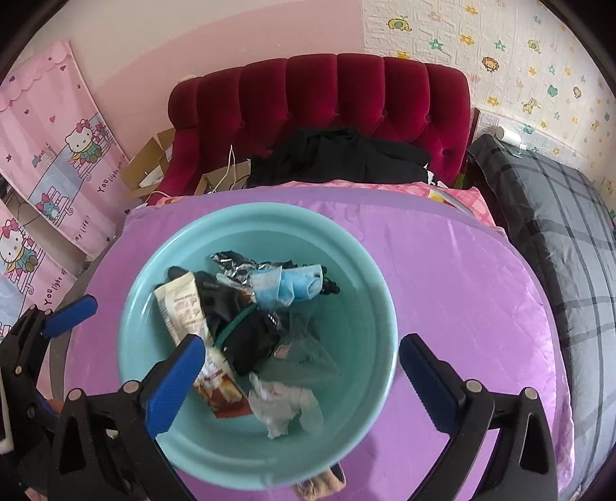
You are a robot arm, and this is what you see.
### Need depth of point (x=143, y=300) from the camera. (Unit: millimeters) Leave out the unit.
218

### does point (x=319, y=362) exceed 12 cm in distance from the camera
yes

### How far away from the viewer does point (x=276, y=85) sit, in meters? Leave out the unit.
0.67

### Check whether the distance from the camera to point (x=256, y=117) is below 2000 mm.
yes

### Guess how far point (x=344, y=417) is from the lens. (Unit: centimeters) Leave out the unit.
15

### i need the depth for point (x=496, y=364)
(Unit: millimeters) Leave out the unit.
197

